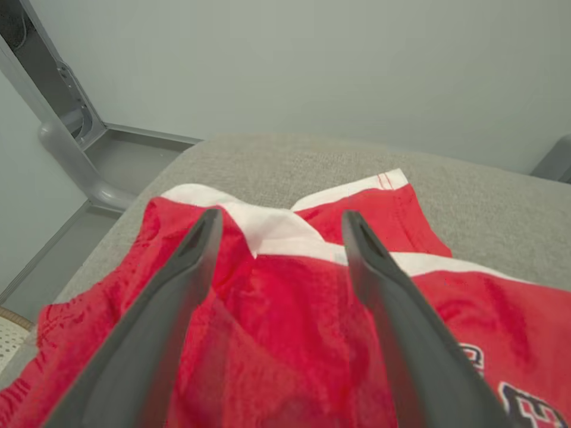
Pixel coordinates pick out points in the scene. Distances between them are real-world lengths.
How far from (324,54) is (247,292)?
42.9 cm

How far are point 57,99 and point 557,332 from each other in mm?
854

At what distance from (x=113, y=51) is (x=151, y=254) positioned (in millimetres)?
605

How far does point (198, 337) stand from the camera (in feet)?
0.363

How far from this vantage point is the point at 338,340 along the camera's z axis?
0.380 feet

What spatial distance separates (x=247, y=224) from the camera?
0.133 meters

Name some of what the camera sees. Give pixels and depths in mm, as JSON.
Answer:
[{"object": "garment", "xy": [303, 321], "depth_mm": 121}]

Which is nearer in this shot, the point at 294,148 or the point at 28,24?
the point at 294,148

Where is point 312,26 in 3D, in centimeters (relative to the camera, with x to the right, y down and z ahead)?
(4.0, -27.5, 41.5)

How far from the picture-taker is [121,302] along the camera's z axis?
0.119m

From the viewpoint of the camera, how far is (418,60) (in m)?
0.412

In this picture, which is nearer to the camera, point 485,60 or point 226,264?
point 226,264

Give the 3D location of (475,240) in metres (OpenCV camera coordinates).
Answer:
(0.110, 0.015, 0.172)

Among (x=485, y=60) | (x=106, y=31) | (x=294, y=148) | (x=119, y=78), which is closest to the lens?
(x=294, y=148)

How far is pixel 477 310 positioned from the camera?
0.397 feet

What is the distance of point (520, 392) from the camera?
0.331ft

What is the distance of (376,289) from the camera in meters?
0.078

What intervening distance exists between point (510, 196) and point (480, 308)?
0.119m
